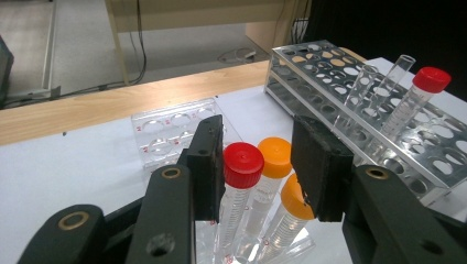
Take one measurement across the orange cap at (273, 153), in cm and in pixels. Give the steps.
Physical span ~ 2.1 cm
Opposite edges: (273, 137), (275, 177)
Apparent span = sqrt((275 - 273)**2 + (177 - 137)**2) = 40 px
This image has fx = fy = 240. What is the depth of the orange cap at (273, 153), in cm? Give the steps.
Distance = focal length * physical span / apparent span = 240 * 2.1 / 40 = 12.6 cm
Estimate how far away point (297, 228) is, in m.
0.122
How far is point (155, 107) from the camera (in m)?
0.363
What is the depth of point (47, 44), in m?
1.834
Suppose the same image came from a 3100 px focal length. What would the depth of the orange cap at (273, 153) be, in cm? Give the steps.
Distance = focal length * physical span / apparent span = 3100 * 2.1 / 40 = 162.8 cm
